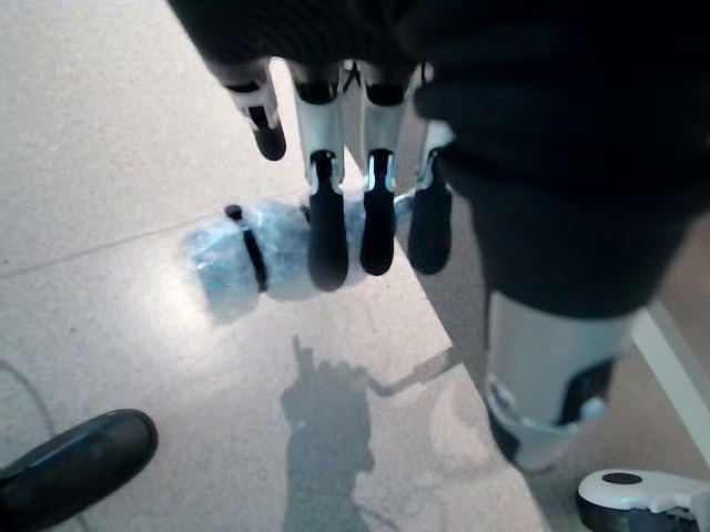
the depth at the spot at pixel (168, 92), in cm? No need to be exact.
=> Close to 47cm.
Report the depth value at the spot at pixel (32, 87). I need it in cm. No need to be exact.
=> About 42cm.
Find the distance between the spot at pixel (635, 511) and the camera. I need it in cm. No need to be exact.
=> Around 38cm.
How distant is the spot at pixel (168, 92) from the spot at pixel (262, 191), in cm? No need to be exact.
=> Around 18cm, point to point.
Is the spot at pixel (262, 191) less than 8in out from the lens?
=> no
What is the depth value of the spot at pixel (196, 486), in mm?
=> It's 346mm away.
